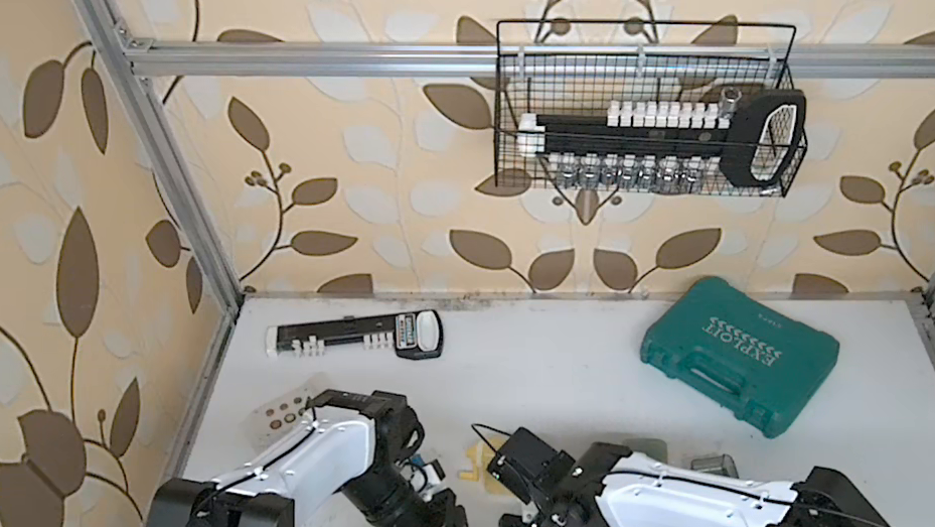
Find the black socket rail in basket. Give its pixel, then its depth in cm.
(755, 138), 85.5 cm
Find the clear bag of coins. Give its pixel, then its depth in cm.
(269, 420), 103.7 cm
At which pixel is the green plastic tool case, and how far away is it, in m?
(765, 363), 1.072 m
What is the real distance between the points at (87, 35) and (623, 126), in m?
0.656
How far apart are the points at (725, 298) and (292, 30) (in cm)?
72.5
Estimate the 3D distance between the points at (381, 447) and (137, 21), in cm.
65.0
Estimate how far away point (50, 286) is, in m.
0.833
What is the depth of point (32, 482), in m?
0.809
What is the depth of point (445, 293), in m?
1.256
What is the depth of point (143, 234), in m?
1.029
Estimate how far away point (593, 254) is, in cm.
120.1
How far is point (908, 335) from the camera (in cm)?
119.3
